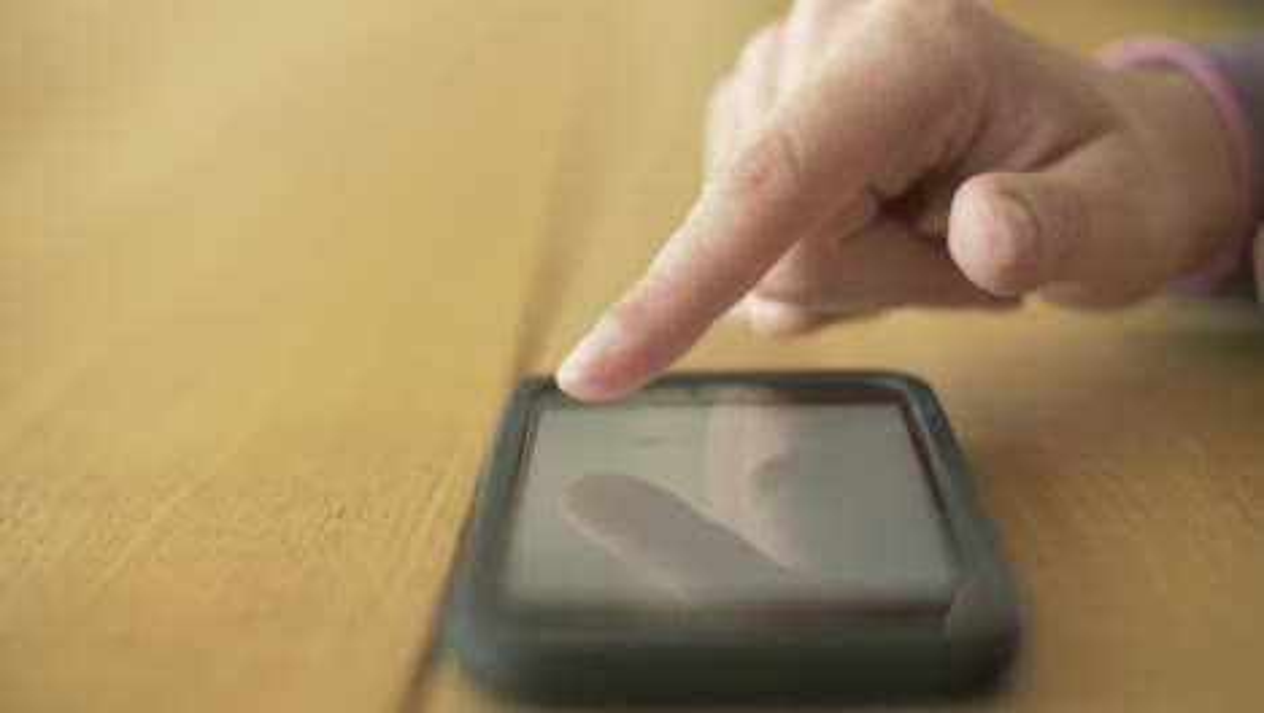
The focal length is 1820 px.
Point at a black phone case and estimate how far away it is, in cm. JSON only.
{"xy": [735, 646], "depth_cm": 20.3}
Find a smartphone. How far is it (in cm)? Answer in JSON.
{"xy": [730, 546], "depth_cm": 23.1}
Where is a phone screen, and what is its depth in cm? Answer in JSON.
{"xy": [727, 506], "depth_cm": 24.3}
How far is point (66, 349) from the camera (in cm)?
32.4
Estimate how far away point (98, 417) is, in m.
0.293
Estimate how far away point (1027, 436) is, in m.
0.279
